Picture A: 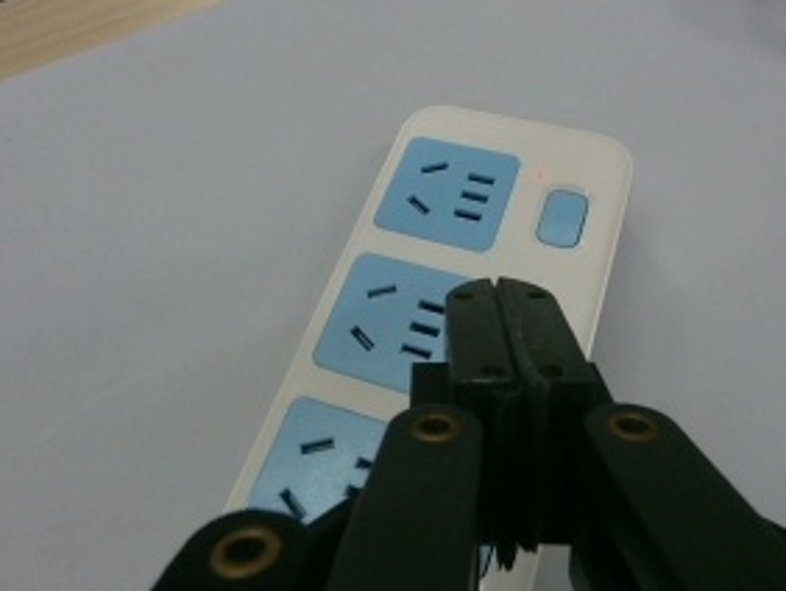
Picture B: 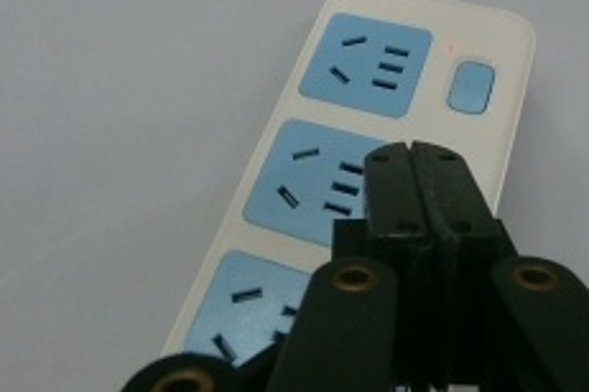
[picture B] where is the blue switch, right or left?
right
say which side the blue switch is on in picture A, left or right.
right
